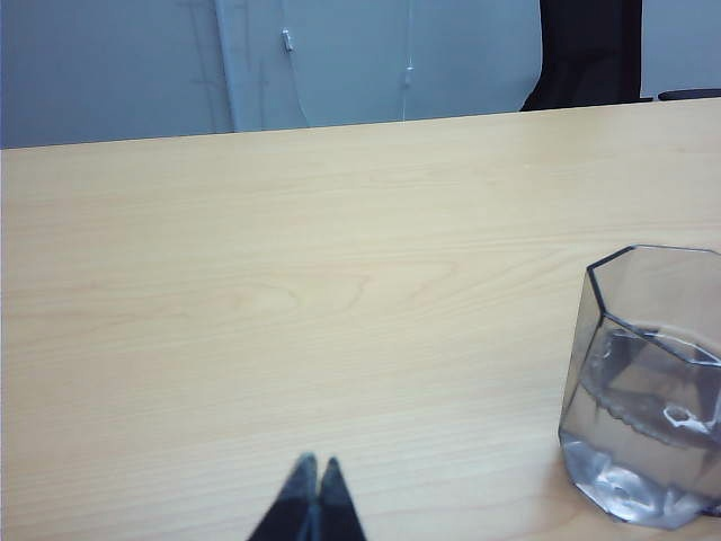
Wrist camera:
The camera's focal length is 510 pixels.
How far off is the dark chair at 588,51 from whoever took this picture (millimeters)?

Approx. 1397 mm.

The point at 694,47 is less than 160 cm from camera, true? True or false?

False.

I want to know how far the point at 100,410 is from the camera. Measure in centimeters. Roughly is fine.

Approx. 28 cm.

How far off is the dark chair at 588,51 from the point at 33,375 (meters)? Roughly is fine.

Approx. 1.50 m.

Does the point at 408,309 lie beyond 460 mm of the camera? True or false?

False.

